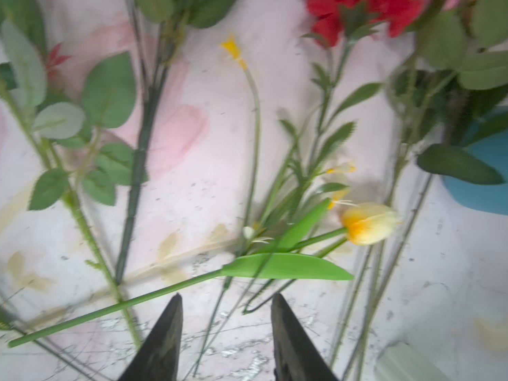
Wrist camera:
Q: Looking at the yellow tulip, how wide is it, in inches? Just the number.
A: 1.8
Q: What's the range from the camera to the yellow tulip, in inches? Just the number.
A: 7.8
